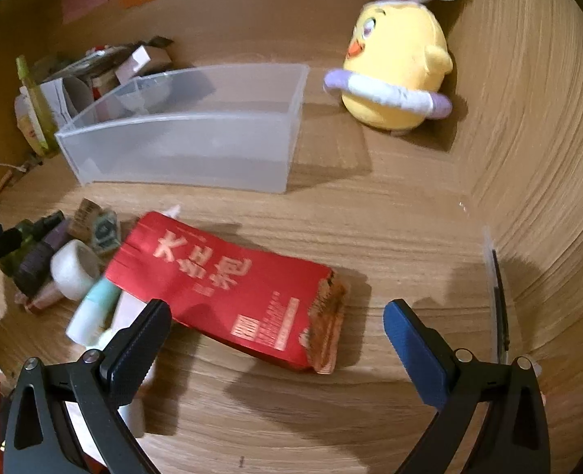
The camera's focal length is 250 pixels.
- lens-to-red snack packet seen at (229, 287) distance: 0.13 metres
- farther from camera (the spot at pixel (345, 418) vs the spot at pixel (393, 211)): The spot at pixel (393, 211)
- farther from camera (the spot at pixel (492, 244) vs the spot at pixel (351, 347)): The spot at pixel (492, 244)
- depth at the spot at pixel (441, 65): 0.15 metres
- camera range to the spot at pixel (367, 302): 0.15 metres
